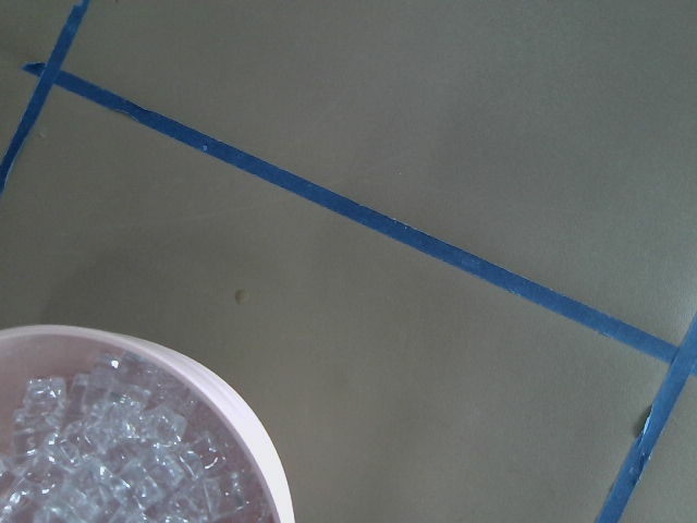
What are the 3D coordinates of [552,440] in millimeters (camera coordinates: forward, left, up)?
(270, -109, -97)

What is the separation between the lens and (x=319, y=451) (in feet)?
0.933

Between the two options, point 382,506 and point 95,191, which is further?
point 95,191

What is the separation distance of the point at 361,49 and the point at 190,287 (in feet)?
0.559

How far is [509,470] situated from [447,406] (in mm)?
46

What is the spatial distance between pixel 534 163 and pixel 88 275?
0.880 feet

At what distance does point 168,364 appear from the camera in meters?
0.197

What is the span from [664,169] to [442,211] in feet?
0.391

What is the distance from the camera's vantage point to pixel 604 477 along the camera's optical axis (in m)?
0.266

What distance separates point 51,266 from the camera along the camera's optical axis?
308mm

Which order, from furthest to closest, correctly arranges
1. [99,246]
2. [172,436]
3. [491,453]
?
1. [99,246]
2. [491,453]
3. [172,436]

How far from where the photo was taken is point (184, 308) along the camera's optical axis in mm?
297

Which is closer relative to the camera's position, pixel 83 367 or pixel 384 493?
pixel 83 367

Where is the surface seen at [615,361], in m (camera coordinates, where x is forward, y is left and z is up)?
(0.268, -0.141, -0.054)

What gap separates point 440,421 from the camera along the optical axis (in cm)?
27.7

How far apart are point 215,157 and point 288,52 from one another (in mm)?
75

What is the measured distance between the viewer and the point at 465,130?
0.924ft

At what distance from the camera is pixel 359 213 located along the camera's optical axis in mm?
287

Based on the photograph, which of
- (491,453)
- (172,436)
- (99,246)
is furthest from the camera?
(99,246)

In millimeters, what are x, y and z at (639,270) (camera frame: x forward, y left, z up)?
(268, -154, -6)

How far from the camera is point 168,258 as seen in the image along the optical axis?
0.299 metres

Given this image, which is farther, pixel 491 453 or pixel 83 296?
pixel 83 296

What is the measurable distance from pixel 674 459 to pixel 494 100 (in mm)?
214
